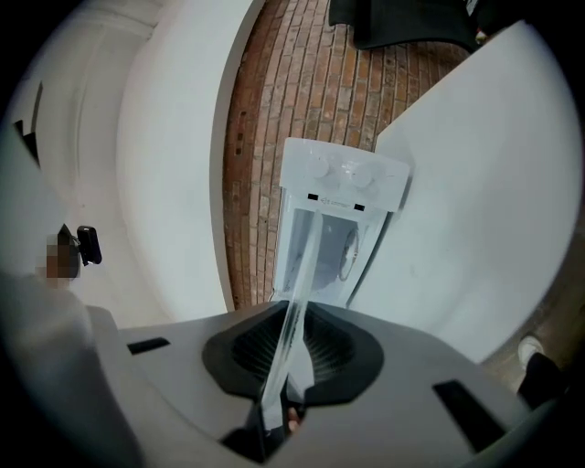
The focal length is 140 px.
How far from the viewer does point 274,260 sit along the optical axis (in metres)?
0.826

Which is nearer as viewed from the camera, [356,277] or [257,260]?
[356,277]

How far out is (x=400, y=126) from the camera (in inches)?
10.33

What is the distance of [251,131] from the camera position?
56.6cm

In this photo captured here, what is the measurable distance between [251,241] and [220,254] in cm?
21.9

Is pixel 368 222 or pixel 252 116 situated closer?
pixel 368 222

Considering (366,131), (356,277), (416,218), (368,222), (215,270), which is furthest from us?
(215,270)

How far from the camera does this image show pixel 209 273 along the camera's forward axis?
831 mm

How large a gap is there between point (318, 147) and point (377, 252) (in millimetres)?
293

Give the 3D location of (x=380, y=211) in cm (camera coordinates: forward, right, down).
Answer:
(28.0, 19.4, -4.7)

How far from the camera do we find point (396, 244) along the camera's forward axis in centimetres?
25.7

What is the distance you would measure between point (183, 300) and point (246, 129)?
5.477 feet

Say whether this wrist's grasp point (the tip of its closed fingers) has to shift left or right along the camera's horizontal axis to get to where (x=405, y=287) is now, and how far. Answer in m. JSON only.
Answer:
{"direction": "right", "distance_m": 0.201}

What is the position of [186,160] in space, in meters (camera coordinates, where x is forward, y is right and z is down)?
(0.554, -0.547, -0.367)

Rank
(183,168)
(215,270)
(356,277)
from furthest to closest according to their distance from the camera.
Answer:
(215,270), (183,168), (356,277)

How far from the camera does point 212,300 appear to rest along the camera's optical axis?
3.173 feet

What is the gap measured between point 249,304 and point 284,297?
86.7 cm

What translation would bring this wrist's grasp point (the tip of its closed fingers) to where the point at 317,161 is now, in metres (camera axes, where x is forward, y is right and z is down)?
(0.133, 0.051, -0.186)

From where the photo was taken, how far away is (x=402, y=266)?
8.61 inches

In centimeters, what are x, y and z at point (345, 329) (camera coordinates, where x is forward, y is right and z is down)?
(6.2, 2.7, 5.2)

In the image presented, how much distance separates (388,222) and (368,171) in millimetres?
156

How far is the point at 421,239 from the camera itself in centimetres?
18.1

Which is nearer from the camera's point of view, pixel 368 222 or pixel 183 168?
pixel 368 222

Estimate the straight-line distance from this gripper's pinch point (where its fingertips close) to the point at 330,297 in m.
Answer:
0.409

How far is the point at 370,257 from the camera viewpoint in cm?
36.8

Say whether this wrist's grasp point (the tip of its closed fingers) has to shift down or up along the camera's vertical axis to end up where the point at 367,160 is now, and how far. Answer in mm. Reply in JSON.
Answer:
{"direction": "up", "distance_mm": 185}

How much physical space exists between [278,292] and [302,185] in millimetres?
337
